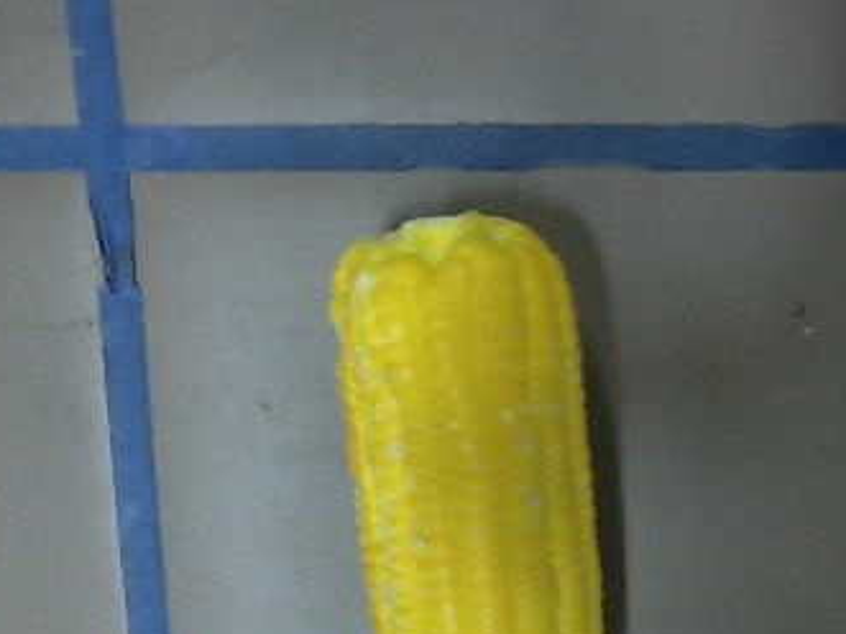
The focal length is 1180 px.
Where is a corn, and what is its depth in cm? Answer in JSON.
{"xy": [463, 397], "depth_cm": 22.7}
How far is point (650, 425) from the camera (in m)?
0.27
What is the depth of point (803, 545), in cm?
27.9
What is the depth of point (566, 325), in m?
0.24
